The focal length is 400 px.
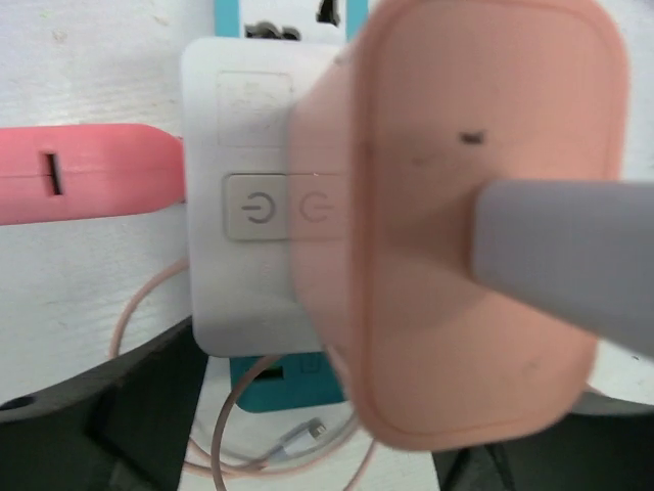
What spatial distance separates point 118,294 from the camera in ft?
0.520

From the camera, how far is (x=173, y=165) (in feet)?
0.260

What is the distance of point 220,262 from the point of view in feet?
0.257

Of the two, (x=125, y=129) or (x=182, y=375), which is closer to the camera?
(x=125, y=129)

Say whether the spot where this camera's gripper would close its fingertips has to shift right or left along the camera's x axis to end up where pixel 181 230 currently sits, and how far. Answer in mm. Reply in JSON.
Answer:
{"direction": "left", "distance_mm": 53}

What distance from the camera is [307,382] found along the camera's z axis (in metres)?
0.145

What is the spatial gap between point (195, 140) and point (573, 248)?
0.065 m

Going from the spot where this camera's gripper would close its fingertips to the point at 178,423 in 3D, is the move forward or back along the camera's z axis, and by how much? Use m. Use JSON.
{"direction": "back", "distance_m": 0.035}

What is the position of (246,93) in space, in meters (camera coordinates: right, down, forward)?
(-0.017, -0.030, 0.076)

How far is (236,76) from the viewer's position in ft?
0.247

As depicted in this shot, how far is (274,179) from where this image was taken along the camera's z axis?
7.8 centimetres

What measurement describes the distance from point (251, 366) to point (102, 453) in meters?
0.066

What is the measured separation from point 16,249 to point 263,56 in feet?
0.432

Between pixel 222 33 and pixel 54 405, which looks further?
pixel 222 33

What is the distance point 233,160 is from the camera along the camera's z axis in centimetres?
7.7

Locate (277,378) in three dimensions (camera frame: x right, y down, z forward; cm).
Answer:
(-2.0, 4.7, 14.3)

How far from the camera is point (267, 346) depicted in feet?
0.270

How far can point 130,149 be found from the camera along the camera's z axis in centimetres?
7.5

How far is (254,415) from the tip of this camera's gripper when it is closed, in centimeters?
6.9

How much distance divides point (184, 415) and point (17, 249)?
0.093 metres

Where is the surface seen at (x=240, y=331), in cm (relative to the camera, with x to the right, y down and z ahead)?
(-1.9, 1.7, 8.1)

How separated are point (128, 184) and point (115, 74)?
0.304ft

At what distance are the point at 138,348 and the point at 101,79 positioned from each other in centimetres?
10.1

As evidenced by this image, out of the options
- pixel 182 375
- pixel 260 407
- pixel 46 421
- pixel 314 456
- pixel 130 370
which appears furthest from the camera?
pixel 314 456

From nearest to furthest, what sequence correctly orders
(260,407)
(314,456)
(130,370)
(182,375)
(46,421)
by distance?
(46,421) → (130,370) → (182,375) → (260,407) → (314,456)

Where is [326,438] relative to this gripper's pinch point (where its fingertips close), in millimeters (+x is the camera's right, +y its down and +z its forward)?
(5, 68, 46)
